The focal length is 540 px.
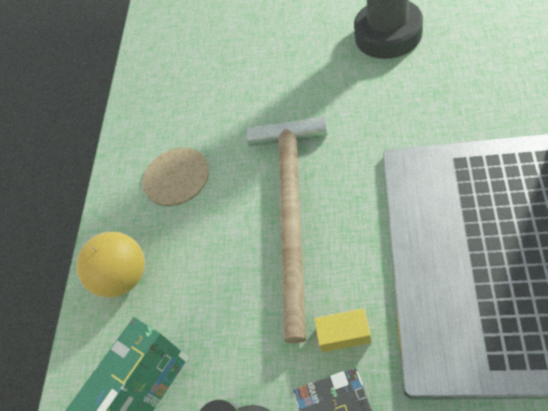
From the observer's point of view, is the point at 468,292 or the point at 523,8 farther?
the point at 523,8

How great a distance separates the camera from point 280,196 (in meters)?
0.688

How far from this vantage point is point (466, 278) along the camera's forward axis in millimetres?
592

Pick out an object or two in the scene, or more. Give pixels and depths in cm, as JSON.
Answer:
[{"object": "block", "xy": [342, 330], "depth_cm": 57.3}, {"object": "coaster", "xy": [175, 176], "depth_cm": 75.9}, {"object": "hammer", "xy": [290, 214], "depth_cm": 66.4}]

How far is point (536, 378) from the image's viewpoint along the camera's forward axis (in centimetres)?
52.6

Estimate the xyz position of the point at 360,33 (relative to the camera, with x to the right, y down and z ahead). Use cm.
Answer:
(12.8, -25.2, 79.0)

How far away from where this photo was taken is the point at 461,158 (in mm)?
671

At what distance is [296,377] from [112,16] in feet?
7.066

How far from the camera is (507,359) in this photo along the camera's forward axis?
541mm

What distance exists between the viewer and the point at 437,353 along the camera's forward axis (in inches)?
21.94

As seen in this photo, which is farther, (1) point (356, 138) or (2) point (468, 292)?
(1) point (356, 138)

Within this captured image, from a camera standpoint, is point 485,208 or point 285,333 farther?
point 485,208

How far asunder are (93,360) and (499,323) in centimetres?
46.2

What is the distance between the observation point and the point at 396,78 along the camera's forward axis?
777mm

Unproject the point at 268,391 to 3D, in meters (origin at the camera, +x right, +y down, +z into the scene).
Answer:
(-0.006, 0.202, 0.583)

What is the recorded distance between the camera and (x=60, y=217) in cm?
181.4

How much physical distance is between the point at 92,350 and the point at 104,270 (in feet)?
0.347

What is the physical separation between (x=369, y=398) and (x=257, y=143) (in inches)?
14.38
